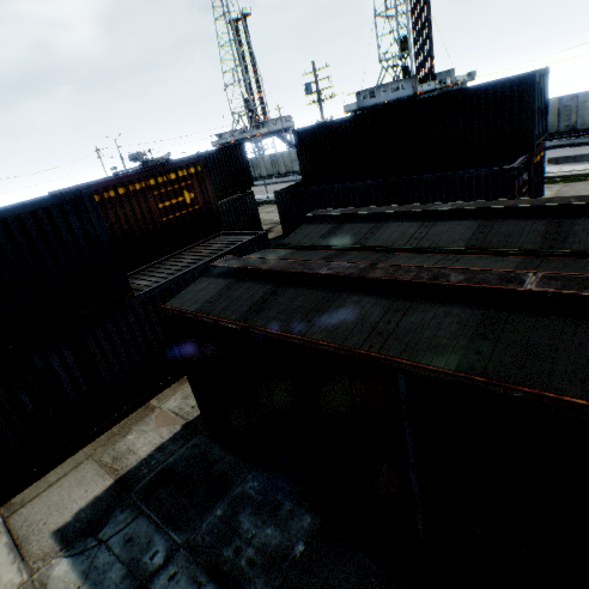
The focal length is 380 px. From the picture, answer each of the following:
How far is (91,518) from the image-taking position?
24.9 feet

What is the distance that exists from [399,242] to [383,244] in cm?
31

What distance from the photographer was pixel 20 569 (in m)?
6.87

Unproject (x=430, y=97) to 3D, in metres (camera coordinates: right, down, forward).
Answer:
(6.11, -8.96, 17.59)

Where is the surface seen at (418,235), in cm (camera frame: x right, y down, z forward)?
(252, -123, 800)

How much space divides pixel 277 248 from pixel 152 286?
3769 millimetres

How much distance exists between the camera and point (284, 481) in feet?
24.7

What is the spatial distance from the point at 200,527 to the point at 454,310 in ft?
19.3

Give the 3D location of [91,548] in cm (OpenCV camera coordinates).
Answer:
(-378, 471, 698)

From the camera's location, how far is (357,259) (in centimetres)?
746

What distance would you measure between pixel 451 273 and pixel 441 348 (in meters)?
1.43

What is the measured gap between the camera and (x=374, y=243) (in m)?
8.30

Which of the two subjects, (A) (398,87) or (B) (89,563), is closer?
(B) (89,563)

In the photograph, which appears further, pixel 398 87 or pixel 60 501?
pixel 398 87

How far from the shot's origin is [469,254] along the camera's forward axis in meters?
6.97

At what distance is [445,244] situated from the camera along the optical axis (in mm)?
7350

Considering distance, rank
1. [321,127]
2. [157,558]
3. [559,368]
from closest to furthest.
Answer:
[559,368], [157,558], [321,127]

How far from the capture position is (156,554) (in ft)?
21.8

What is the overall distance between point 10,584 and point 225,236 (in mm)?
11398

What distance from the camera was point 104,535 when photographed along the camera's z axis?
7.18 m

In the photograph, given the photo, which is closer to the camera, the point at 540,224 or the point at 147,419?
the point at 540,224

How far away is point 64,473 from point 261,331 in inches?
273

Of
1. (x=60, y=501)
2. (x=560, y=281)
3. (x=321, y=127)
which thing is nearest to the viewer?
(x=560, y=281)
